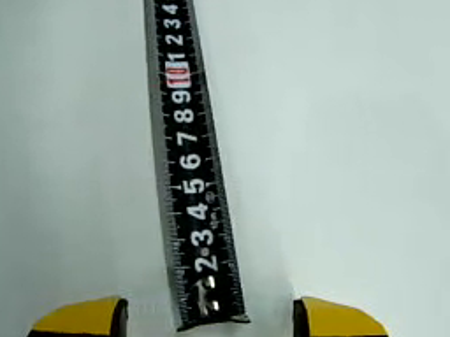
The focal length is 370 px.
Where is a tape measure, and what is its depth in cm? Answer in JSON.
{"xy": [192, 186], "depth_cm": 13.9}
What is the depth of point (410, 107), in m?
0.162
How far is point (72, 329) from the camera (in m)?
0.081
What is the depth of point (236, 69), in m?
0.173
